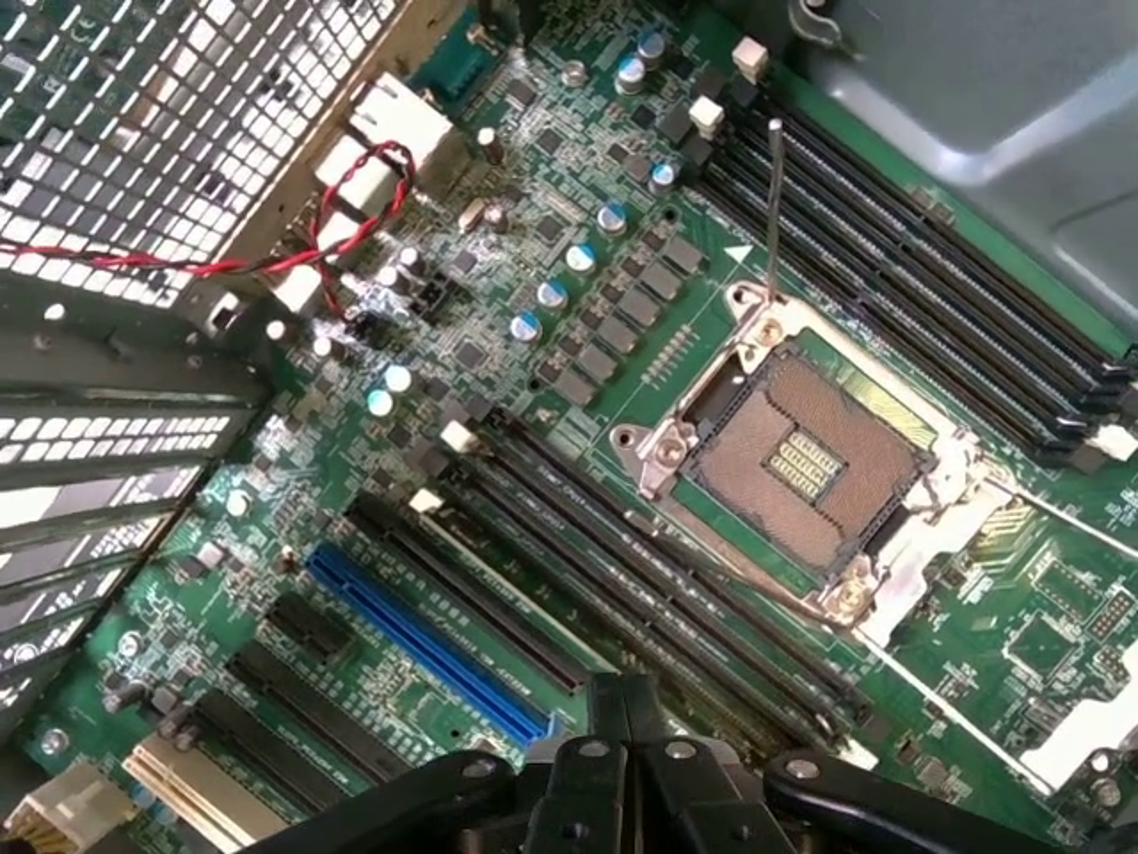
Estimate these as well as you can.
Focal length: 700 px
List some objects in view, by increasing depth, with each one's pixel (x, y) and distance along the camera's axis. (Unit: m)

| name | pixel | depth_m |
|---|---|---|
| white plastic connector | [751, 57] | 0.193 |
| white plastic connector | [706, 114] | 0.194 |
| blue and silver capacitor | [651, 47] | 0.205 |
| black PCIe slot | [996, 289] | 0.205 |
| blue and silver capacitor | [664, 177] | 0.206 |
| blue and silver capacitor | [630, 79] | 0.206 |
| white plastic connector | [70, 813] | 0.206 |
| blue and silver capacitor | [612, 217] | 0.207 |
| blue and silver capacitor | [580, 258] | 0.207 |
| blue and silver capacitor | [552, 294] | 0.207 |
| blue and silver capacitor | [527, 326] | 0.208 |
| blue PCIe slot | [512, 716] | 0.209 |
| black PCIe slot | [376, 520] | 0.210 |
| white plastic connector | [201, 794] | 0.211 |
| black PCIe slot | [829, 217] | 0.211 |
| green computer motherboard | [1033, 618] | 0.212 |
| black RAM slot | [313, 630] | 0.212 |
| black PCIe slot | [255, 664] | 0.216 |
| black PCIe slot | [313, 792] | 0.219 |

